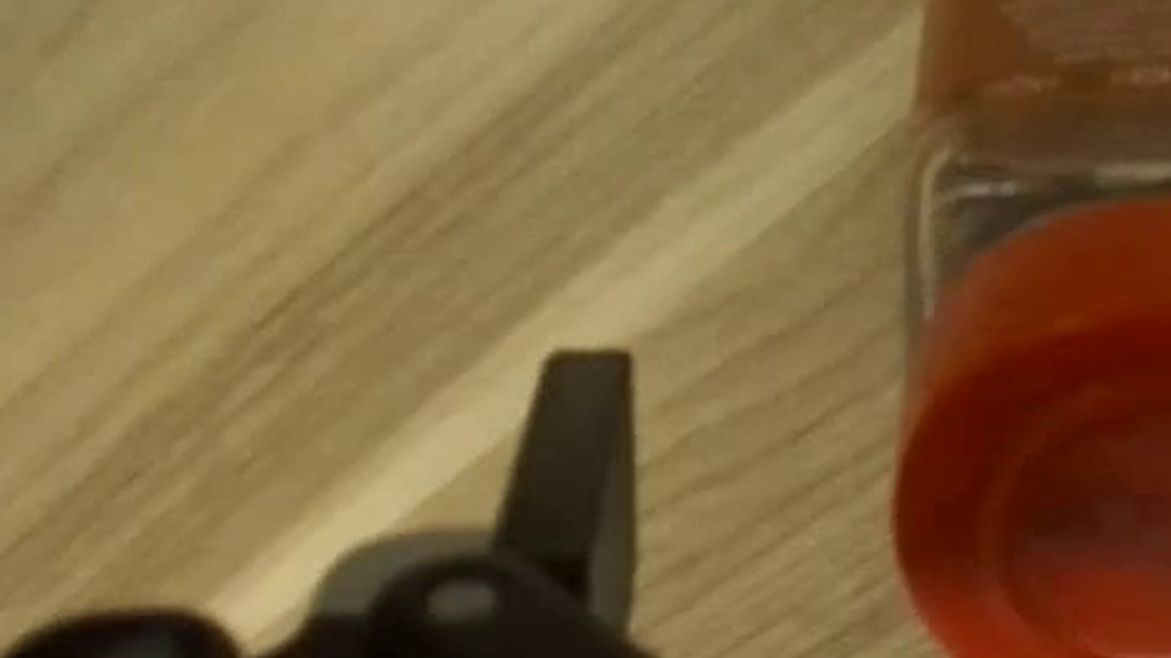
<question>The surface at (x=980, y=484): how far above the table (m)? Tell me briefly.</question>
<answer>It's 0.11 m up.</answer>
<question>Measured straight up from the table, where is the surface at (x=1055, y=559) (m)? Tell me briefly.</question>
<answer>Its height is 0.11 m.</answer>
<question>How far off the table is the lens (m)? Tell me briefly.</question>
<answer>The camera is at 0.22 m.</answer>
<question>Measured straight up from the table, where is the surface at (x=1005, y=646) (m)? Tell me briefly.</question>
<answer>It's 0.11 m up.</answer>
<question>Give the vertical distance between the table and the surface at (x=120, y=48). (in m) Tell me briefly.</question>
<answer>It's 0.00 m up.</answer>
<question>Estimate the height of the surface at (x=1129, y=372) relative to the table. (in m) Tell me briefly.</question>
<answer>Its height is 0.11 m.</answer>
